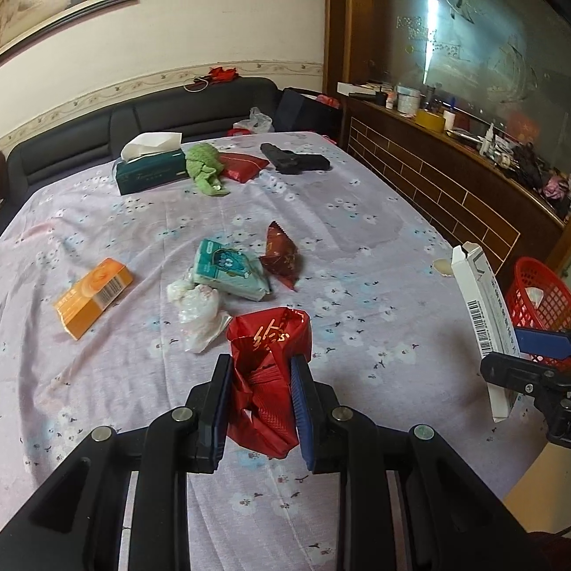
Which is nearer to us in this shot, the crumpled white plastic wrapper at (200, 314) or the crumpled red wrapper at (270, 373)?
The crumpled red wrapper
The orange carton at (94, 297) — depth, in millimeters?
261 mm
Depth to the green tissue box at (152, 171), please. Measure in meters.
0.449 m
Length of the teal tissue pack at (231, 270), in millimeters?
81 mm
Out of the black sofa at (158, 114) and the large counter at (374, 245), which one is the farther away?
The black sofa
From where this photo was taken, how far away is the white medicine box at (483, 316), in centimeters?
11.4 cm
